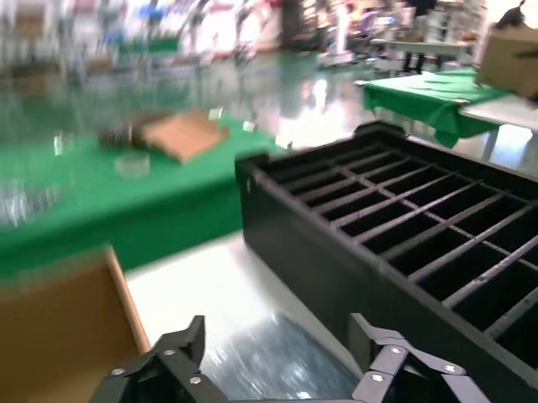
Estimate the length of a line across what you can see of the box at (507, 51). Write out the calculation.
Actual size ~ 28.9 cm
Edge pixels: (507, 28), (507, 89)
Apparent size = 89 - 28 = 61 px
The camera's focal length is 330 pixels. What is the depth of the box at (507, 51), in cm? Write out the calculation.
Distance from the camera = focal length * actual size / apparent size = 330 * 28.9 / 61 = 156.3 cm
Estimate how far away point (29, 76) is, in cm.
530.3
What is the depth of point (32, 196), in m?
0.771
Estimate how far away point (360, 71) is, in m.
5.993
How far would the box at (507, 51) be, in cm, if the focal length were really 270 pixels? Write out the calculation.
Distance from the camera = focal length * actual size / apparent size = 270 * 28.9 / 61 = 127.9 cm
